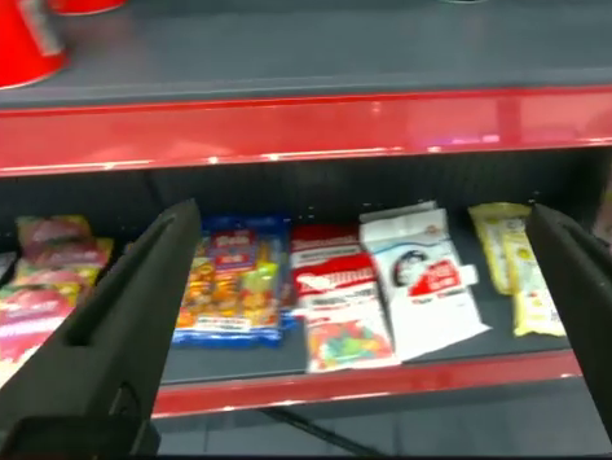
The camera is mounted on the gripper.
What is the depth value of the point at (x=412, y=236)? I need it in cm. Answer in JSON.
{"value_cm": 65.9}

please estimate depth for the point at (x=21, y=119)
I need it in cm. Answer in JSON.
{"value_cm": 27.6}

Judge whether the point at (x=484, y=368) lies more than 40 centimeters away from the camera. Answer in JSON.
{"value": true}

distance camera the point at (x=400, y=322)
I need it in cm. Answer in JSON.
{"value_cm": 59.4}

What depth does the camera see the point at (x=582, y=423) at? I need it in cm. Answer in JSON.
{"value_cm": 87.7}

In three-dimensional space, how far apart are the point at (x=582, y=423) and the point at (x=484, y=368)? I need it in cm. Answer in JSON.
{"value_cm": 51.2}

